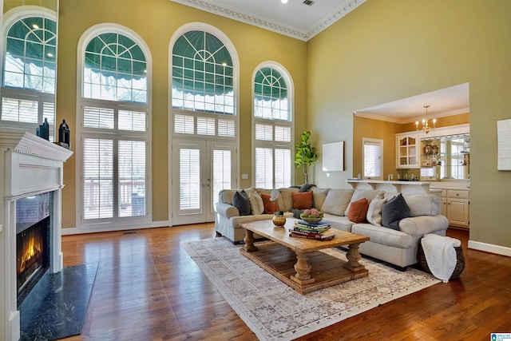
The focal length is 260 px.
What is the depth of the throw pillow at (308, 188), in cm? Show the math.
Opposite edges: (299, 188), (316, 186)
Real size ≈ 36.7 cm
Size in pixels = sqrt((316 - 299)^2 + (188 - 186)^2) = 17 px
Depth = focal length * real size / size in pixels = 260 * 36.7 / 17 = 561.3 cm
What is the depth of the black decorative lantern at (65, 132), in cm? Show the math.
Opposite edges: (64, 119), (65, 145)
Real size ≈ 32.0 cm
Size in pixels = sqrt((65 - 64)^2 + (145 - 119)^2) = 26 px
Depth = focal length * real size / size in pixels = 260 * 32.0 / 26 = 320.0 cm
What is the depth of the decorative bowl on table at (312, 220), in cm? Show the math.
Opposite edges: (300, 219), (322, 219)
Real size ≈ 25.6 cm
Size in pixels = 322 - 300 = 22 px
Depth = focal length * real size / size in pixels = 260 * 25.6 / 22 = 302.5 cm
